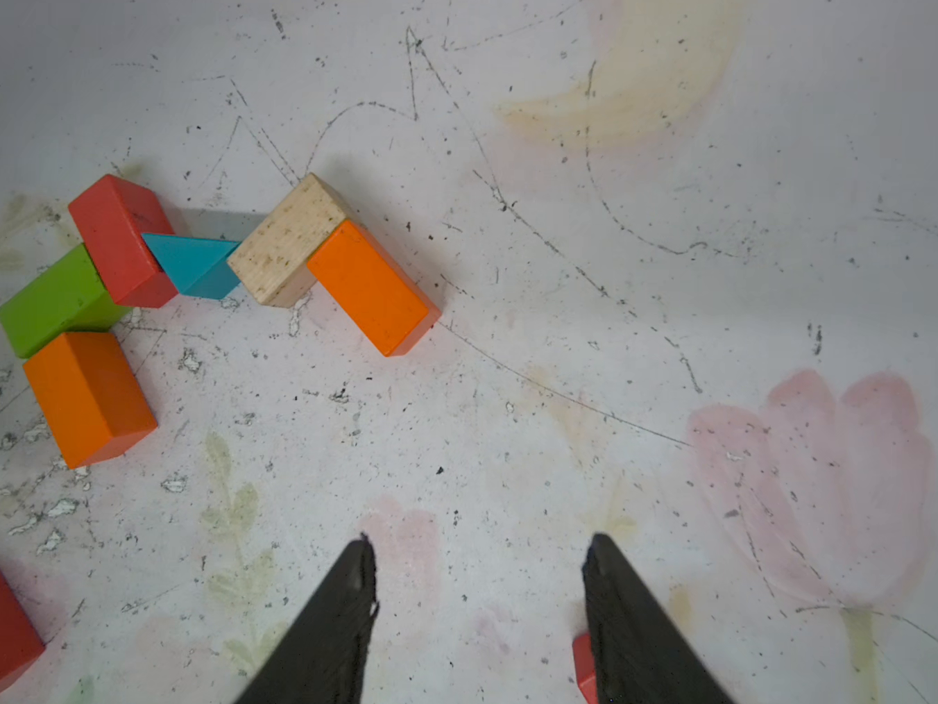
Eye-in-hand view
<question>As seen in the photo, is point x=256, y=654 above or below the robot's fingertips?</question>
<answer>Below.</answer>
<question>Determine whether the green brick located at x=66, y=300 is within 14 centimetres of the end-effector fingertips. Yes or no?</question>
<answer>No.</answer>
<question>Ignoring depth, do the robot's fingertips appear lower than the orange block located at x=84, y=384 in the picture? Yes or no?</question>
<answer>Yes.</answer>
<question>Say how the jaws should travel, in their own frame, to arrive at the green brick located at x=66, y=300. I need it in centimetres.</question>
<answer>21.4 centimetres to the left, 2.1 centimetres down and 15.4 centimetres forward.</answer>
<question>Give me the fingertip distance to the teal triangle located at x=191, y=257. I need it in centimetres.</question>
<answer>21.1 centimetres.</answer>
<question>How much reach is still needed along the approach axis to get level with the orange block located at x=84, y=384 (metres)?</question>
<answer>0.131 metres.</answer>
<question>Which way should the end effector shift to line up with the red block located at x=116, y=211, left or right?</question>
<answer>Left.</answer>
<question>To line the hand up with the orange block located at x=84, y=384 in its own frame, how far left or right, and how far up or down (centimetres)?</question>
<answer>20.0 centimetres to the left and 5.4 centimetres down.</answer>
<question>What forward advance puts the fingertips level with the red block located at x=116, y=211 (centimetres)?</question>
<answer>17.2 centimetres.</answer>
